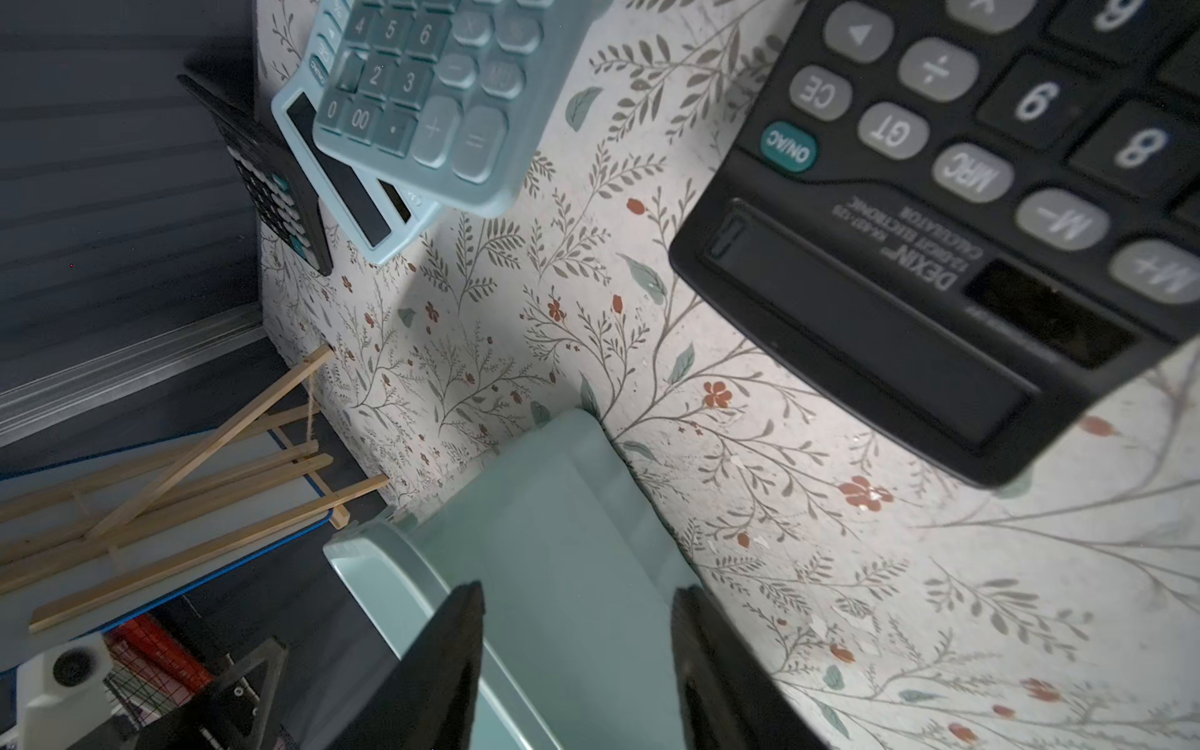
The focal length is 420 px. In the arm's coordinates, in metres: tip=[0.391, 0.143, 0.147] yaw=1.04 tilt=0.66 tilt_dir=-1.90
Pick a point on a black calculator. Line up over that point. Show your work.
Black calculator: at (942, 260)
Where the gripper would land: (775, 342)
Offset right in the picture ~ 0.041 m
Offset up in the picture ~ 0.053 m
Picture right, in the arm's axes = (cos(yaw), sin(yaw)) = (cos(1.04), sin(1.04)) = (0.506, 0.862)
Picture up, in the arm's axes = (-sin(yaw), cos(yaw)) = (-0.862, 0.506)
Move = offset right * picture right + offset up * picture up = 0.041 * (0.506, 0.862) + 0.053 * (-0.862, 0.506) = (-0.025, 0.062) m
New position = tip + move = (0.391, 0.143) + (-0.025, 0.062) = (0.366, 0.205) m
Distance to move = sqrt((-0.025)**2 + 0.062**2) = 0.067 m
Lined up already (within 0.02 m)? 0.067 >= 0.02, so no
